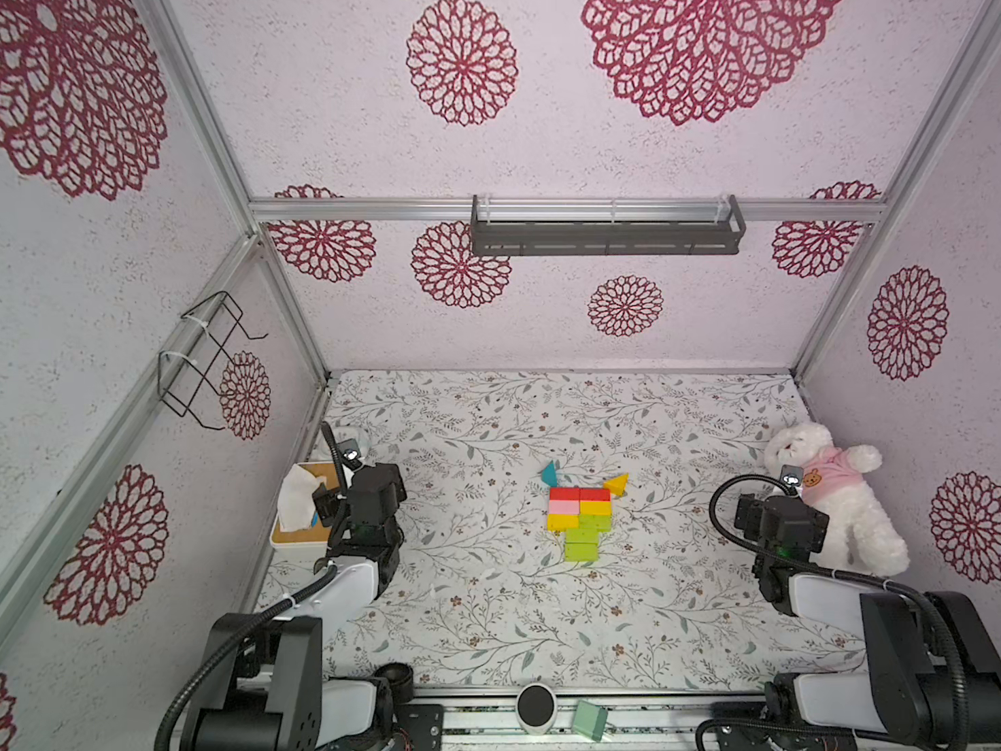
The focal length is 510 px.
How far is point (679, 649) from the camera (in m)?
0.837
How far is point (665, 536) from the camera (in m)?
0.961
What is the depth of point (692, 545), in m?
0.953
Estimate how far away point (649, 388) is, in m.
1.211
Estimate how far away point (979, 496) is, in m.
0.786
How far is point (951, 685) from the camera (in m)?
0.437
